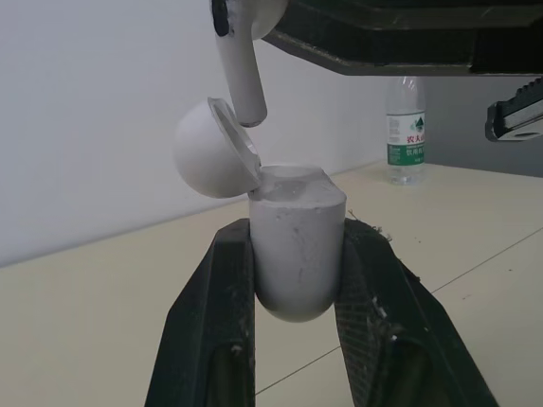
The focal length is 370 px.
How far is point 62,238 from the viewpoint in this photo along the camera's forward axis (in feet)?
1.883

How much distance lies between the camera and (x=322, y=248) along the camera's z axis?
76mm

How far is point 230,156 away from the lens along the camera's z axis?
7.1 cm

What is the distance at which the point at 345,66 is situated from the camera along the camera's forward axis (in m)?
0.078

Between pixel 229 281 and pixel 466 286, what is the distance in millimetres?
352

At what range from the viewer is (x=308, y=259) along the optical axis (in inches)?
2.99

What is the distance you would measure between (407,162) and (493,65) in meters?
0.643

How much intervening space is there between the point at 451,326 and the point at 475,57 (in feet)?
0.189

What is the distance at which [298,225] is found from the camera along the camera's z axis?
0.074 meters

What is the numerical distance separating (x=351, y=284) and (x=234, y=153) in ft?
0.114

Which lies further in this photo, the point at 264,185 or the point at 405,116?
the point at 405,116

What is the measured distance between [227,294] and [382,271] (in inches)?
1.12

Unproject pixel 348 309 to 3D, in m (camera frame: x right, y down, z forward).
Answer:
(0.016, 0.021, 0.076)

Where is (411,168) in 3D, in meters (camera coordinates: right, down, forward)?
(0.260, -0.064, 0.698)

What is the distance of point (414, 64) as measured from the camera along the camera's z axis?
8.0cm

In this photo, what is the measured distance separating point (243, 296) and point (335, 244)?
2.4 centimetres

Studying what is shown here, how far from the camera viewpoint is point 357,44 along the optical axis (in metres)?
0.074

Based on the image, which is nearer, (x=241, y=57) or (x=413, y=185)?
(x=241, y=57)

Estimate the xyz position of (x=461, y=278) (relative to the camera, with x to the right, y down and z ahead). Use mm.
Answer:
(186, 74, 369)

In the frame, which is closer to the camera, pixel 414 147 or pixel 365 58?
pixel 365 58

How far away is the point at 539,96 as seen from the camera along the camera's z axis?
9.6cm
